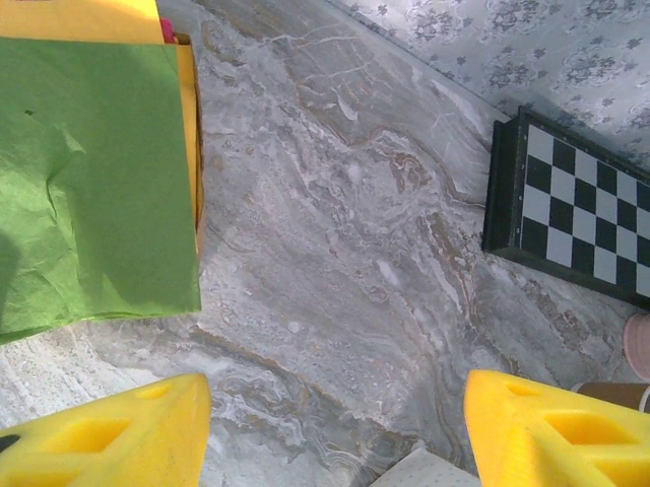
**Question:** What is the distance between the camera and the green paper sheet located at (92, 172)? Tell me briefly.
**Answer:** The green paper sheet located at (92, 172) is at a depth of 10.1 inches.

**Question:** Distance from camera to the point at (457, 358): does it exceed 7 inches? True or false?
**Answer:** True.

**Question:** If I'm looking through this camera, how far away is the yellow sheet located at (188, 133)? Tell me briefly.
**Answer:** The range from the camera to the yellow sheet located at (188, 133) is 12.2 inches.

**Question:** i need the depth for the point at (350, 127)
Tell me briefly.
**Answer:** In camera coordinates, the point at (350, 127) has a depth of 17.0 inches.

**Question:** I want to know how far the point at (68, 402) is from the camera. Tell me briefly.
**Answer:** The camera sees the point at (68, 402) at a depth of 11.6 inches.

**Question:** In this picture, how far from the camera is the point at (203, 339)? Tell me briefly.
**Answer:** The point at (203, 339) has a depth from the camera of 13.3 inches.

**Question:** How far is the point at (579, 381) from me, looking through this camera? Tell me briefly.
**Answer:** From where the picture was taken, the point at (579, 381) is about 19.4 inches away.

